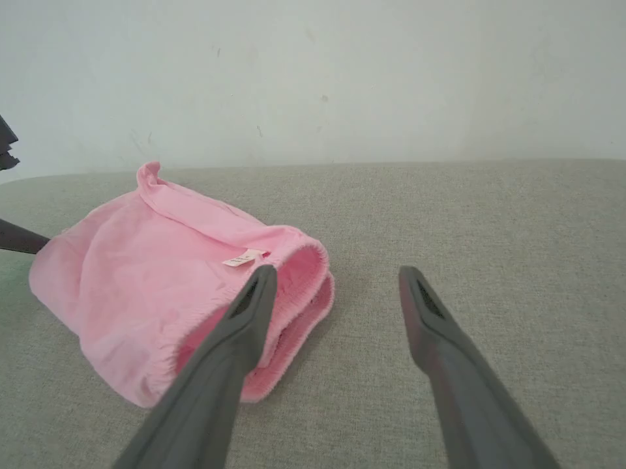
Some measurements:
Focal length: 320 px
Prompt: Looking at this photo, is pixel column 74, row 71 or pixel column 569, row 94 farther from where the picture was taken?
Response: pixel column 74, row 71

Prompt: ok so pixel column 441, row 80 and pixel column 454, row 434, which one is further away from the camera in this shot
Response: pixel column 441, row 80

Prompt: Give me the range from the camera to pixel column 486, row 236. In millimeters, please. Just the number.
Response: 265

Prompt: Give me the depth of pixel column 427, row 137. In millimeters, please. Just the number.
Response: 512

